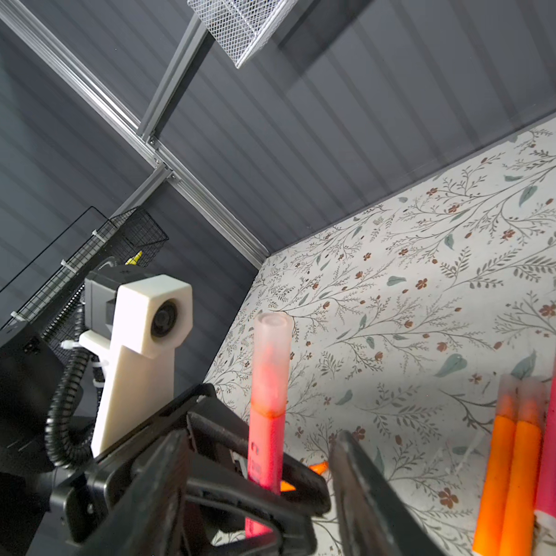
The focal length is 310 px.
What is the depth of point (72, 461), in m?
0.17
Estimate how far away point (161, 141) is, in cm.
83.7
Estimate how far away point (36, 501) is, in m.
0.21
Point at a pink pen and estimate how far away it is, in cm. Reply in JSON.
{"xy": [272, 338], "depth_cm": 11.6}
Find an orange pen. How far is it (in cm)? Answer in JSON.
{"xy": [507, 400], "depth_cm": 25.6}
